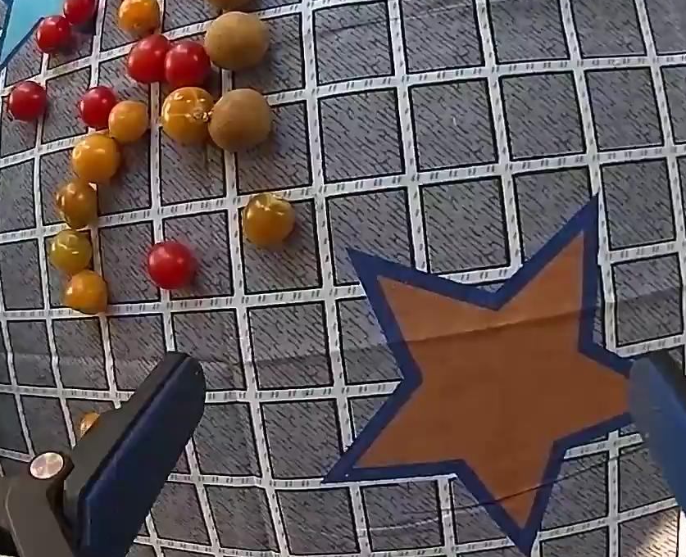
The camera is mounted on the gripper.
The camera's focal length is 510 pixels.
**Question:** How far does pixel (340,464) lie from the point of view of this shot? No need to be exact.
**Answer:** 0.22 m.

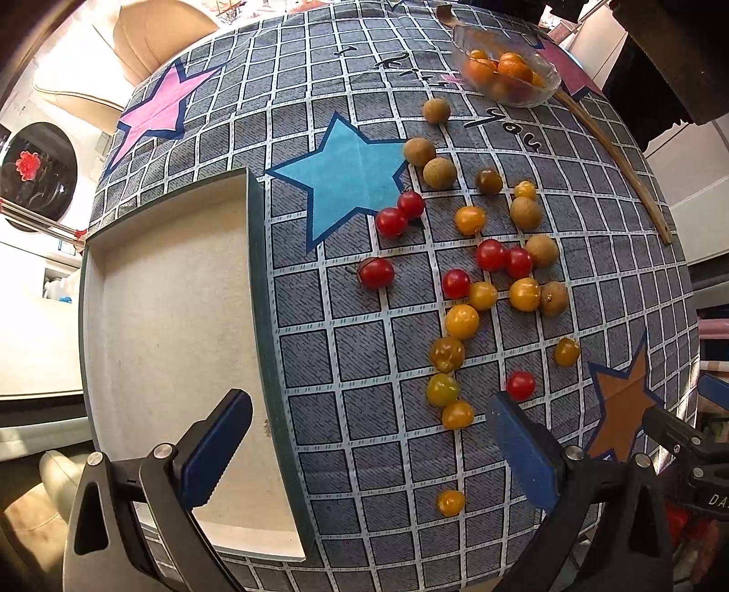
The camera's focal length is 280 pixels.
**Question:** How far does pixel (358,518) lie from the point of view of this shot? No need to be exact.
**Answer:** 0.18 m.

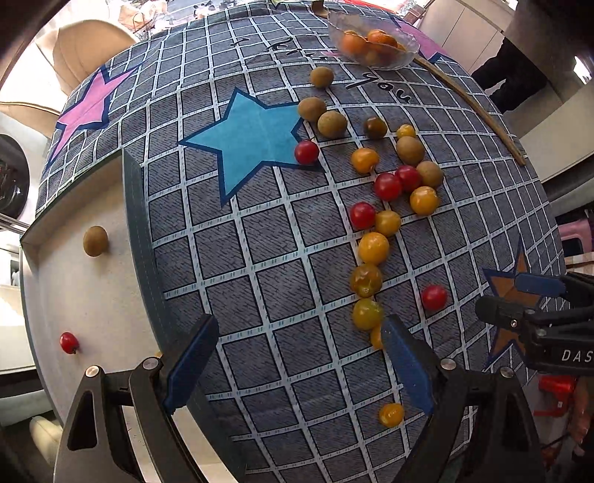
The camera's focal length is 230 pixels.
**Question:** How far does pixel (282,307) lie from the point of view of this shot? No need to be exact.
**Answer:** 0.16 m.

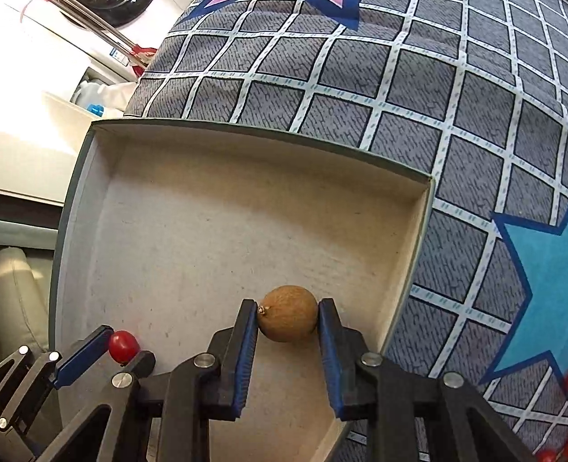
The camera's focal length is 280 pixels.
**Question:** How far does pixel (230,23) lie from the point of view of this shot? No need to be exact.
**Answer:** 0.17 m.

